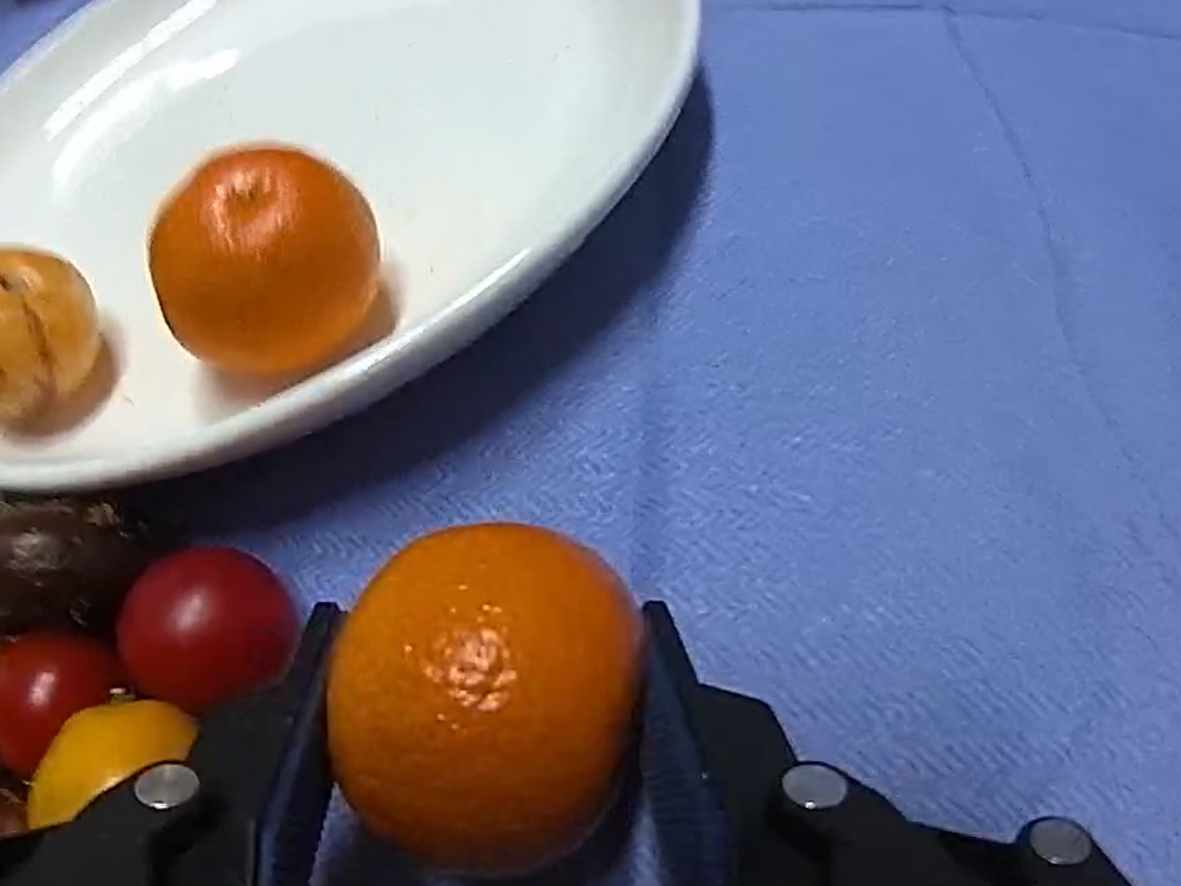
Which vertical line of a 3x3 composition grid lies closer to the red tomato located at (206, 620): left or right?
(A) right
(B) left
B
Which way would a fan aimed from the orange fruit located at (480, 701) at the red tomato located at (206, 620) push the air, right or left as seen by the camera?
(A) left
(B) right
A
